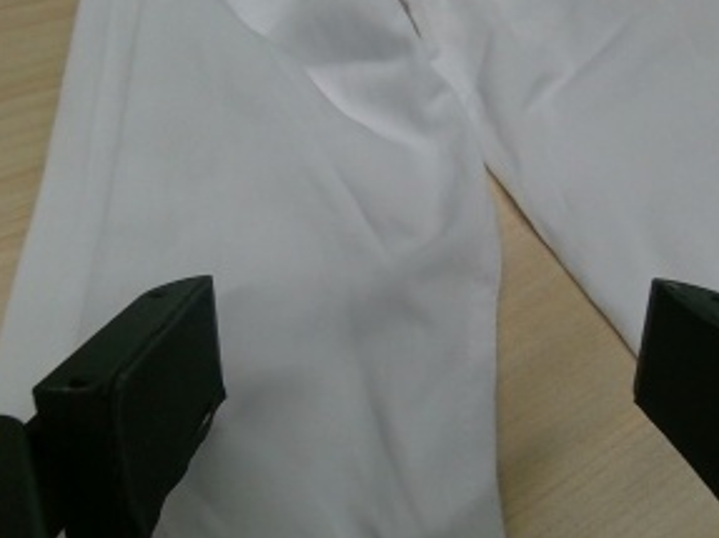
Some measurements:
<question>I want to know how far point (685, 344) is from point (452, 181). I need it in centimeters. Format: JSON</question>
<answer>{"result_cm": 8.1}</answer>
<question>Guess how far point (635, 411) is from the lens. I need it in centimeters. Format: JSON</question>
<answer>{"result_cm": 12.3}</answer>
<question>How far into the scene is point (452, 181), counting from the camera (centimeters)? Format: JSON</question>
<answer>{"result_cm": 14.9}</answer>
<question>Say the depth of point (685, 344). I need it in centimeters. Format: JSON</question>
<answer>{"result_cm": 8.1}</answer>
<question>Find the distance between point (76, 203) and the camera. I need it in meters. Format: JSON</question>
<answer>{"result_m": 0.140}</answer>
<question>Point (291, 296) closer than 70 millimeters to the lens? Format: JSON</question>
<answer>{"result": false}</answer>
